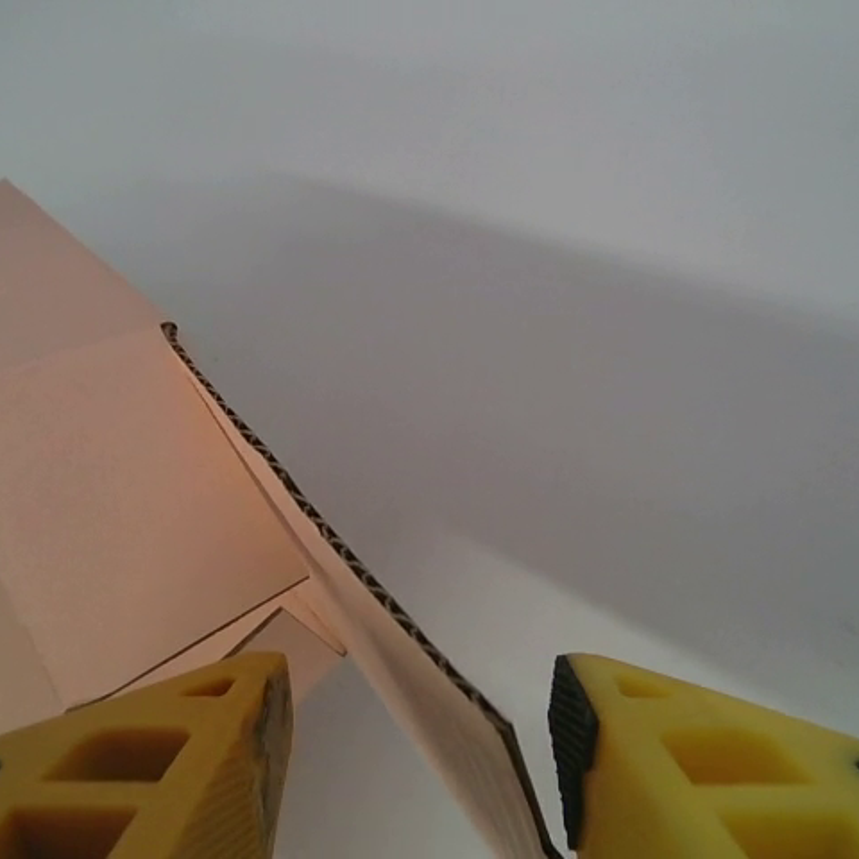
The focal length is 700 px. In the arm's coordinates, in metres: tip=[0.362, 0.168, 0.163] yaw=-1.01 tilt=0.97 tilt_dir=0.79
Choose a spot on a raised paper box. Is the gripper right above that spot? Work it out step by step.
Raised paper box: pixel (74, 466)
Where the gripper would land: (573, 747)
Gap right in the picture ≈ -0.066 m
Gap up in the picture ≈ 0.041 m
Picture right, in the arm's axes = (cos(yaw), sin(yaw)) = (cos(-1.01), sin(-1.01)) = (0.532, -0.847)
Picture up, in the arm's axes = (-sin(yaw), cos(yaw)) = (0.847, 0.532)
Move = gap right × picture right + gap up × picture up = -0.066 × (0.532, -0.847) + 0.041 × (0.847, 0.532) = (0.000, 0.078) m
Target = tip + move = (0.362, 0.168) + (0.000, 0.078) = (0.362, 0.246) m
Distance to move = √(0.000² + 0.078²) = 0.078 m
Lined up (within 0.02 m)? 0.078 ≥ 0.02, so no
